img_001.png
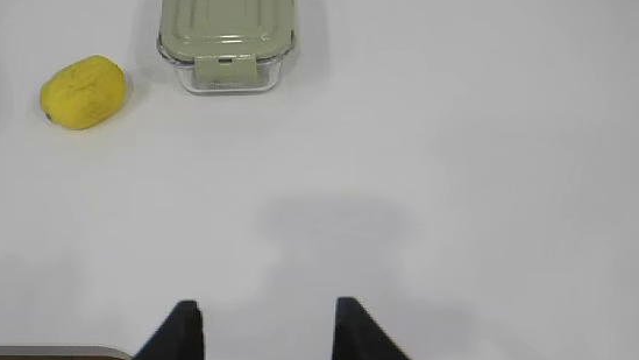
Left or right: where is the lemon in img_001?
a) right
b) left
b) left
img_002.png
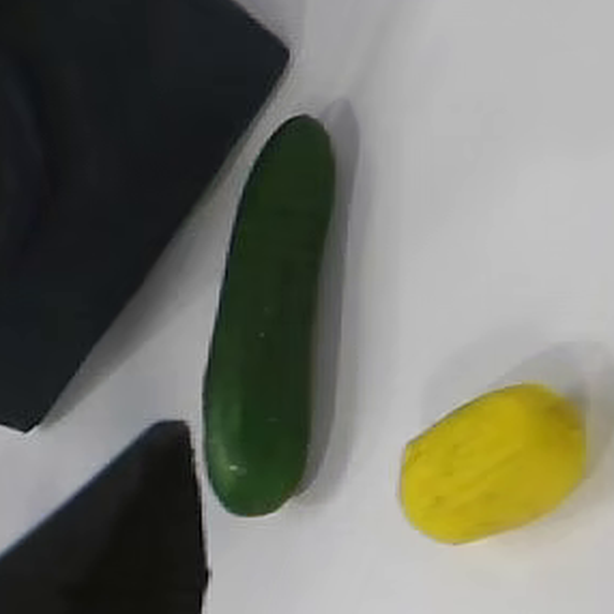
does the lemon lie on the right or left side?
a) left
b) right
b) right
